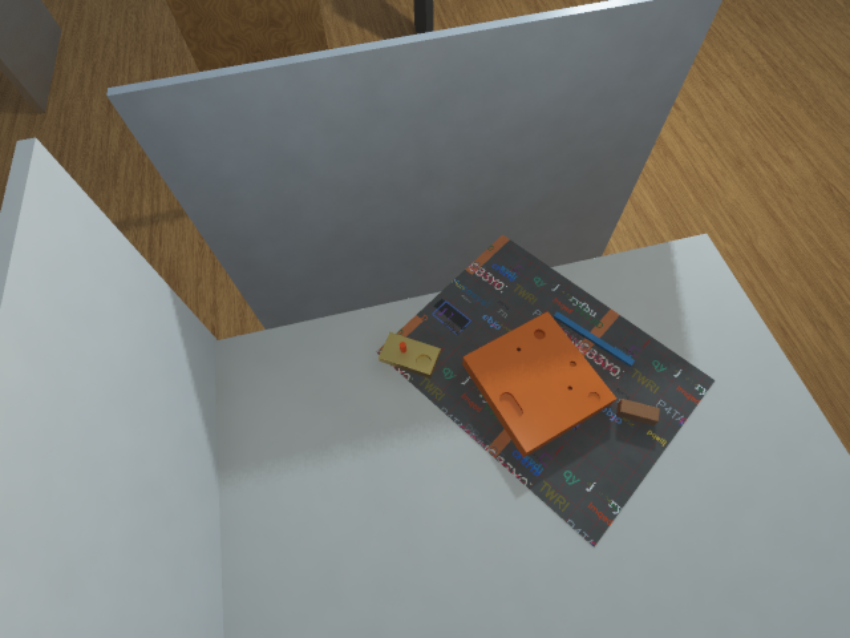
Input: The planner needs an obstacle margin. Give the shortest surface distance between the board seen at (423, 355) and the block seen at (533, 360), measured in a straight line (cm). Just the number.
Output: 4.6
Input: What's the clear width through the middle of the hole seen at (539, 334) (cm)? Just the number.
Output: 2.1
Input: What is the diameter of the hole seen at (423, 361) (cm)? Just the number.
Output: 2.8
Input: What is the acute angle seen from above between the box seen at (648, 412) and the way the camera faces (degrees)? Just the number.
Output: 70
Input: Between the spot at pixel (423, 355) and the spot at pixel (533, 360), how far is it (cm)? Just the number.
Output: 20.1
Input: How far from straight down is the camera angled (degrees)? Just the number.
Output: 29
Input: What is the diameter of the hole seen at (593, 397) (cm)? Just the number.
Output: 2.0
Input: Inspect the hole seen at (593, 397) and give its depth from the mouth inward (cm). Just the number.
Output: 0.4
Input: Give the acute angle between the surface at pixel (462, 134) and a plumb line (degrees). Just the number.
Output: 0
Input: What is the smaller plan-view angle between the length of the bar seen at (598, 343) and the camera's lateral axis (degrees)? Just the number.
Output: 40
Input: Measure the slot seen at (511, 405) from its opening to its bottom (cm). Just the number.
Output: 0.7
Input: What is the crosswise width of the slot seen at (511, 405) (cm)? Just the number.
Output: 2.6
